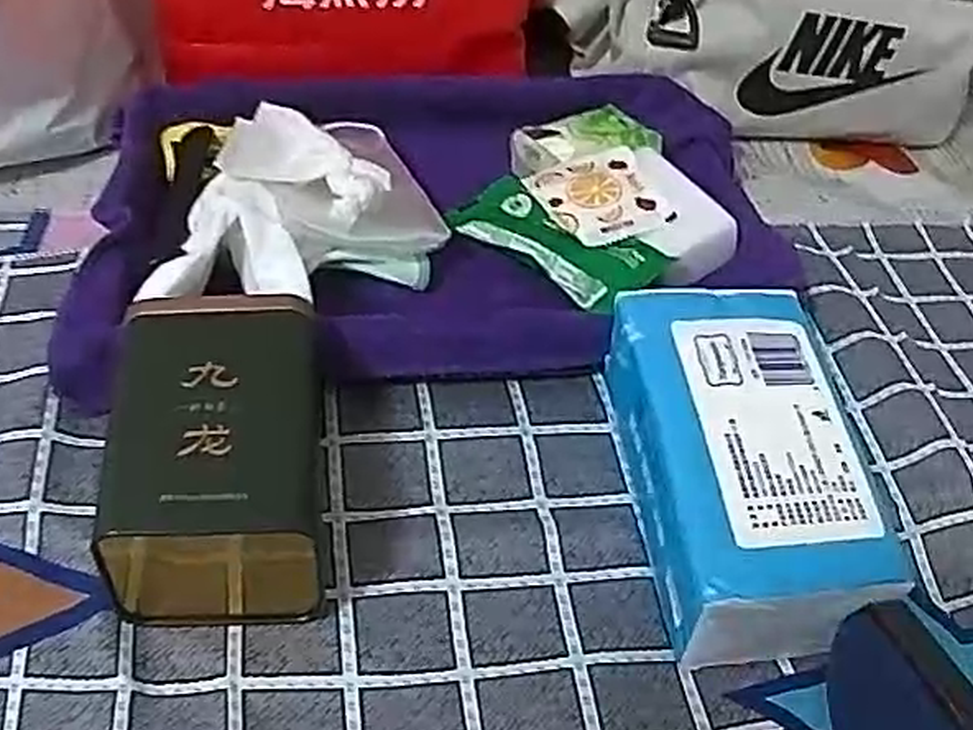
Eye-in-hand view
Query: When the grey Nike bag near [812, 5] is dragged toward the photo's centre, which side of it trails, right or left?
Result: right
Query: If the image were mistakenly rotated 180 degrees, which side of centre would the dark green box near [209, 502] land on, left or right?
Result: right
